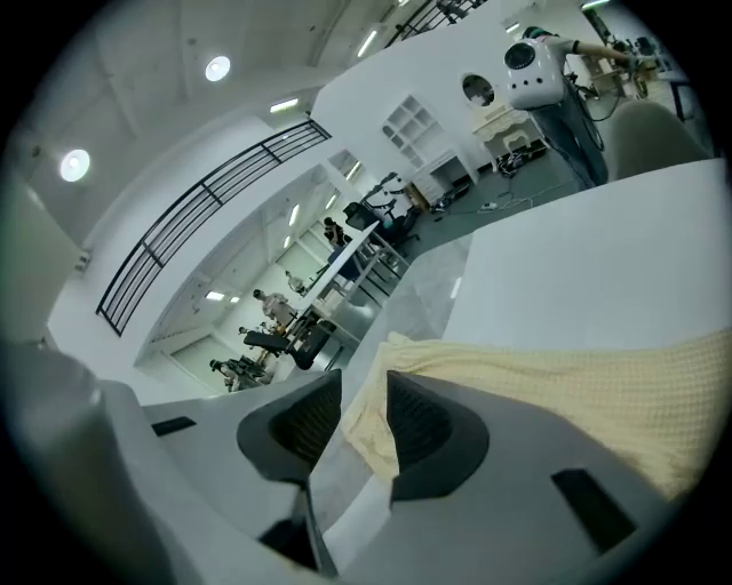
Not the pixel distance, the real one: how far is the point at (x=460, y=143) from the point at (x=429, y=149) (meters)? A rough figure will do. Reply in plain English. From the point at (x=460, y=143) to the point at (x=429, y=149) it is 0.6 m.
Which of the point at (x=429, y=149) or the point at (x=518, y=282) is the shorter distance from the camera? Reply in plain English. Of the point at (x=429, y=149) and the point at (x=518, y=282), nearest the camera position is the point at (x=518, y=282).
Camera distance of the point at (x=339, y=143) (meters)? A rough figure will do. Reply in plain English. The camera sees the point at (x=339, y=143) at a depth of 3.5 m.
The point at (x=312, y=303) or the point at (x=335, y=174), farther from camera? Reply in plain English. Between the point at (x=312, y=303) and the point at (x=335, y=174), the more distant from the lens is the point at (x=335, y=174).
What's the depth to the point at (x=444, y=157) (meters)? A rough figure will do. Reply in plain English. The image puts the point at (x=444, y=157) at a depth of 2.3 m.
